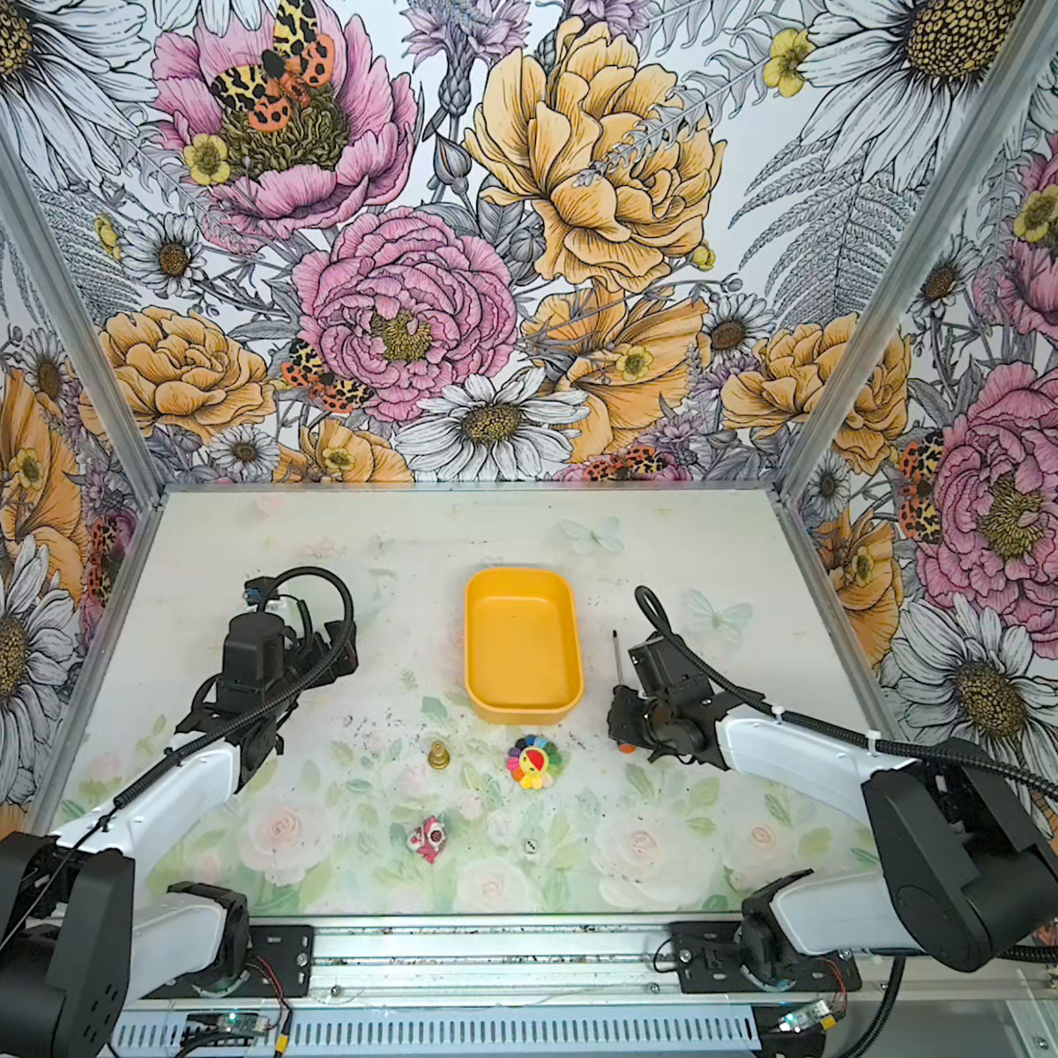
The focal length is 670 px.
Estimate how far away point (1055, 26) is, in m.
0.722
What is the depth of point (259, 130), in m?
0.830
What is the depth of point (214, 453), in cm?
123.1
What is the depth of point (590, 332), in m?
1.045
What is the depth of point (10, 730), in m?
0.871
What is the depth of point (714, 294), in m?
0.995
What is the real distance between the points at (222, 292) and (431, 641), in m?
0.606
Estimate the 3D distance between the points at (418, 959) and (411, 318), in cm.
85.9
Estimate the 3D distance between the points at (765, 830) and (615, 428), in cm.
66.8
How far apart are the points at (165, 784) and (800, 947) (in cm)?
59.5
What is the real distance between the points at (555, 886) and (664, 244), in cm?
86.2
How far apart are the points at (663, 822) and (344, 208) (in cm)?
90.7
